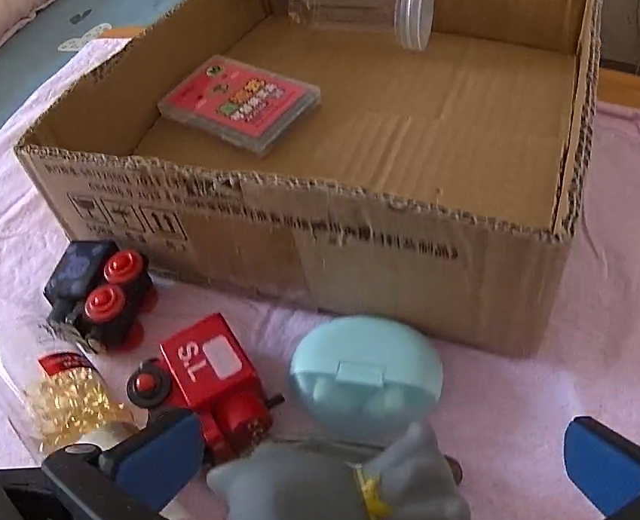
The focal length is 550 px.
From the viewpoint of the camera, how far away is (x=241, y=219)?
0.216 meters

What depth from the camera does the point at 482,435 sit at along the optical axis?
0.204m

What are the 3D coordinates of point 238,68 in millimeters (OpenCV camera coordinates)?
(-52, -119, 334)

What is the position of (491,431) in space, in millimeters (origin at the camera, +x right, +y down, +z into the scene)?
(66, 67, 205)

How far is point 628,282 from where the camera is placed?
0.238 metres

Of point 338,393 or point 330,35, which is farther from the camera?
point 330,35

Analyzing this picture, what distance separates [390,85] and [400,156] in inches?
2.86

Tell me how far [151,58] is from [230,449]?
0.237 m

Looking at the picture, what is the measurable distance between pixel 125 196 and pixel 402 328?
5.11 inches

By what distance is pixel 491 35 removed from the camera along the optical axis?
36.1 centimetres

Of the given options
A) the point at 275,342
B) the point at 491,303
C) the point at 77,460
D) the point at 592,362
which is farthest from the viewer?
the point at 275,342

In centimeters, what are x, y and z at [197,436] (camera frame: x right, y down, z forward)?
(-2.9, 4.1, 12.6)

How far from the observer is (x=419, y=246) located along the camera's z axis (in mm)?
188

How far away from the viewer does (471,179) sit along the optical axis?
26.9 cm

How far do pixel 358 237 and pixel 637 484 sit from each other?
0.130 meters

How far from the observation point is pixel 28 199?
1.113 ft

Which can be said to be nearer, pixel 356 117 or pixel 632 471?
pixel 632 471

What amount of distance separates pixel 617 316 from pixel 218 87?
0.255 meters

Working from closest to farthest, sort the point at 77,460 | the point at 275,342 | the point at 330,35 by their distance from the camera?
the point at 77,460 < the point at 275,342 < the point at 330,35

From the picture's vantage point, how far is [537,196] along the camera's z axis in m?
0.256

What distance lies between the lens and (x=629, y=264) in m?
0.245

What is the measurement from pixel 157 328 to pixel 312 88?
0.157 m

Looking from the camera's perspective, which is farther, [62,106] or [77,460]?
[62,106]
